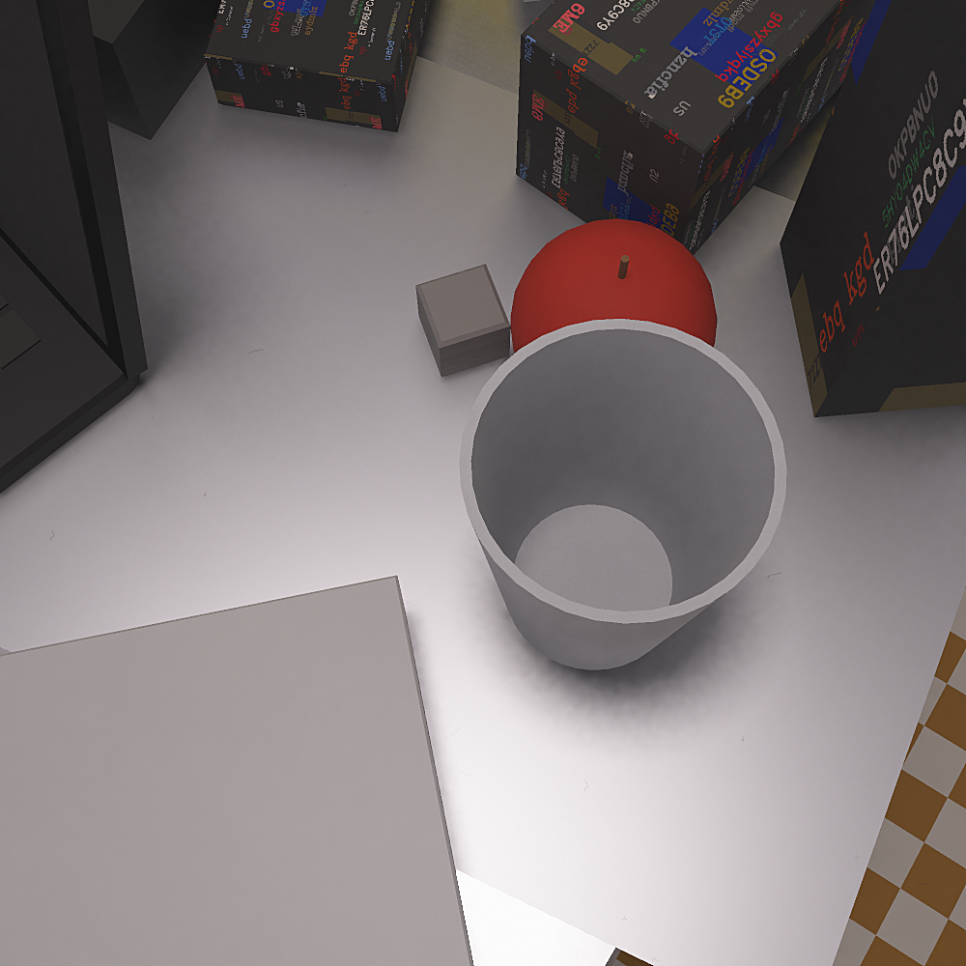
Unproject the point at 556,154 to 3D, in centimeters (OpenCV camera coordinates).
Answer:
(2.6, -11.4, 45.7)

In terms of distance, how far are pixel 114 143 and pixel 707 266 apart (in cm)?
22.5

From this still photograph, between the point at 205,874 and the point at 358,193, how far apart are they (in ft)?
0.819

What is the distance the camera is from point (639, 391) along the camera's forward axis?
373 millimetres

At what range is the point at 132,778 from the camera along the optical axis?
370 mm

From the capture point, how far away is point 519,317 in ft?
1.378

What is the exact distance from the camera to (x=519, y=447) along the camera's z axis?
15.02 inches

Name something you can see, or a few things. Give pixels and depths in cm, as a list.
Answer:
- cup (618, 485): 42.4 cm

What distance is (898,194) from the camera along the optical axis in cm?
35.5

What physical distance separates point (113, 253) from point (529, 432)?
0.440 ft

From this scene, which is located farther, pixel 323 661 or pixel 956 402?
pixel 956 402

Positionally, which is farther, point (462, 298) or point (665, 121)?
point (462, 298)

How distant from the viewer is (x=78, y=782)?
0.369 meters

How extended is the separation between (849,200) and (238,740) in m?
0.239

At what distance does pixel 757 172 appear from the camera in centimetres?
47.7

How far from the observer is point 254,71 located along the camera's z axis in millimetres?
477

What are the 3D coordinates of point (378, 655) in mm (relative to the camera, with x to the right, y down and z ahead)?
(-30, 50, 382)

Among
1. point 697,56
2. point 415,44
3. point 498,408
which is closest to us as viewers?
point 498,408
